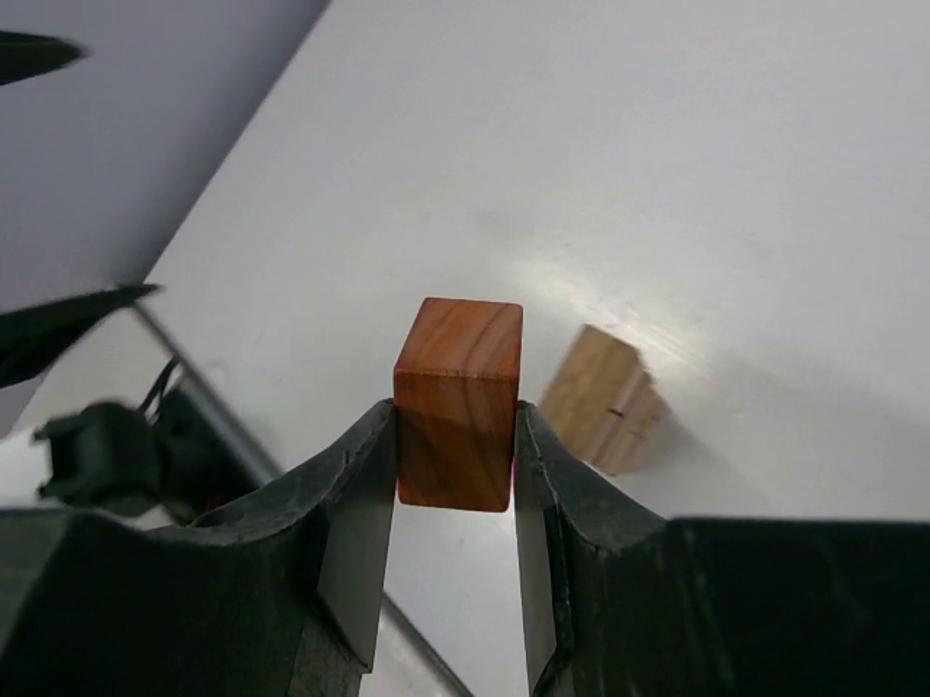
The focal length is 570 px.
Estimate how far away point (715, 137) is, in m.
0.43
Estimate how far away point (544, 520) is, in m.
0.08
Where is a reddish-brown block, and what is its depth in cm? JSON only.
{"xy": [458, 404], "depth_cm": 13.6}
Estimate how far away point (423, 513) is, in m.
0.46
